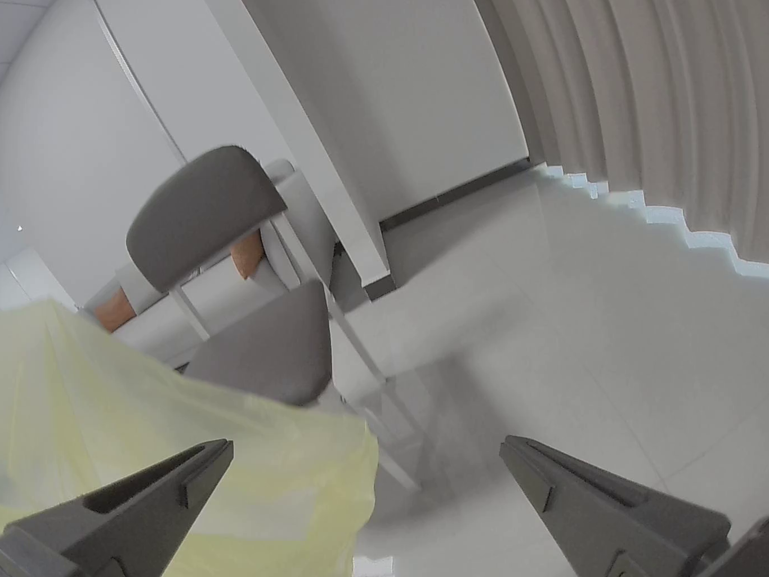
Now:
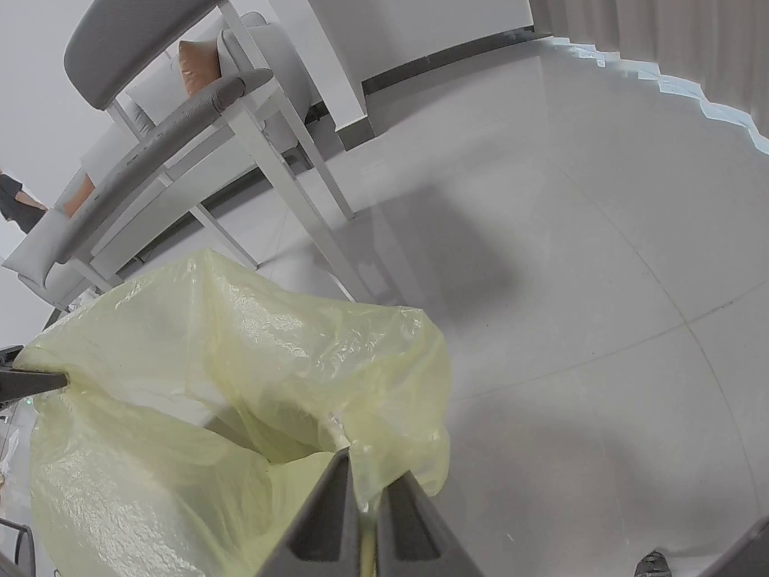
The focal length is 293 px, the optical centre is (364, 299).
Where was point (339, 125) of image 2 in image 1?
[364, 281]
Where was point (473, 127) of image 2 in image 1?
[485, 285]
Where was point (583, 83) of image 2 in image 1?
[579, 224]
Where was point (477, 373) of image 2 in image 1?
[498, 536]
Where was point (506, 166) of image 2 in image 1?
[517, 335]
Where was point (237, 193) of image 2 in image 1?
hidden
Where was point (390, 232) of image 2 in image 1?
[421, 403]
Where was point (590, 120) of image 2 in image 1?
[588, 273]
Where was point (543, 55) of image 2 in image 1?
[541, 189]
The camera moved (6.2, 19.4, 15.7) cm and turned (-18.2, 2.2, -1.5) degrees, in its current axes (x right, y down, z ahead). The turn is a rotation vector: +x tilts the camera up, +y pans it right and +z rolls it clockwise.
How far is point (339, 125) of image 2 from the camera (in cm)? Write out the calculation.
Match in image 1: (364, 281)
Lens distortion: too large to triangulate
Depth by eye ≈ 104.5 cm
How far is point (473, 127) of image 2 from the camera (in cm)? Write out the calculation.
Match in image 1: (485, 285)
Lens distortion: too large to triangulate
Depth by eye ≈ 84.0 cm
